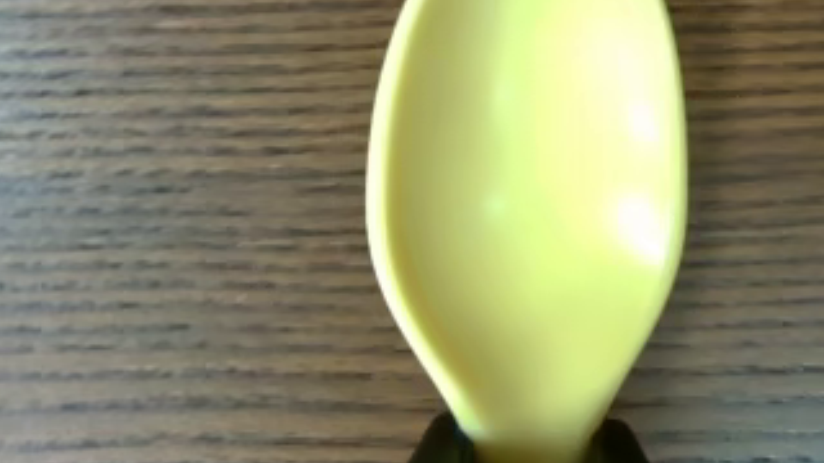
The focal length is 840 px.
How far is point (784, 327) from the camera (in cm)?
9.7
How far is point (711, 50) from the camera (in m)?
0.093
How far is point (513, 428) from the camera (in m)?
0.086
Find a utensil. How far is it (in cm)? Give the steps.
Position in the image: (526, 127)
Opposite edges: (371, 239), (677, 259)
Size in pixels = √((677 - 371)² + (259 - 239)²) = 307 px
True size ≈ 3.2 cm
Depth = focal length · true size / size in pixels = 840 · 3.2 / 307 = 8.8 cm
